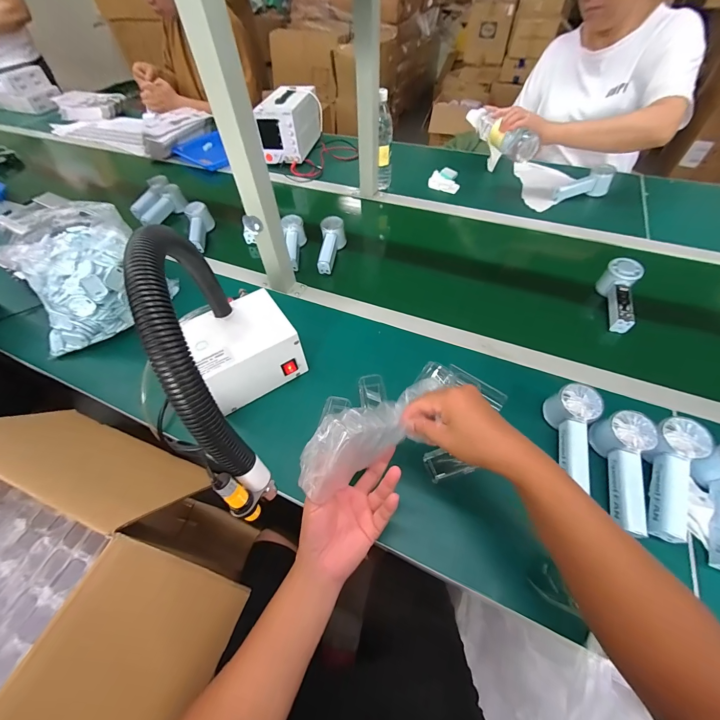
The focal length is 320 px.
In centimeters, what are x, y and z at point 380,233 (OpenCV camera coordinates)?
(7.1, -43.3, 109.1)

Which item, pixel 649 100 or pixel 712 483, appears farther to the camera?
pixel 649 100

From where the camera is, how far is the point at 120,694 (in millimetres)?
304

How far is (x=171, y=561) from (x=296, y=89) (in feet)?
4.43

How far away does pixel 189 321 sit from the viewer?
1.634ft

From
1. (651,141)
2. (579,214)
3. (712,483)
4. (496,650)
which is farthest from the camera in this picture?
(579,214)

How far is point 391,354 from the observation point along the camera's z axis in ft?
2.05

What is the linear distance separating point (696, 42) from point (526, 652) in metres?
1.34

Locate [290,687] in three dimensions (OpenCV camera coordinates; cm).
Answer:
(-6.8, 32.0, 31.2)

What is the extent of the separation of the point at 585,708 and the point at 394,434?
0.34 metres

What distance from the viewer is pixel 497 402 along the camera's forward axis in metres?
0.50

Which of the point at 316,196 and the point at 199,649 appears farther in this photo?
the point at 316,196

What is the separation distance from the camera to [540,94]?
3.329 feet

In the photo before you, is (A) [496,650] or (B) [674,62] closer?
(A) [496,650]

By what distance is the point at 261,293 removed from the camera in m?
0.54

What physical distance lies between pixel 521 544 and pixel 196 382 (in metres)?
0.41

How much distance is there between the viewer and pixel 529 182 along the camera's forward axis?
0.98 metres

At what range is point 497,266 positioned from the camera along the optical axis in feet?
3.66

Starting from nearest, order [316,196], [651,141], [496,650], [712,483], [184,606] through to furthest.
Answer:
[184,606], [712,483], [496,650], [651,141], [316,196]

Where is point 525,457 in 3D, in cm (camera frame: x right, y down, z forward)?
(15.7, 9.2, 30.4)

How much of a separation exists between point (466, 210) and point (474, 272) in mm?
241

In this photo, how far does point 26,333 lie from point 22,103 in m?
1.82

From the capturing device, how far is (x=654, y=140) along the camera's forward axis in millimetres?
743
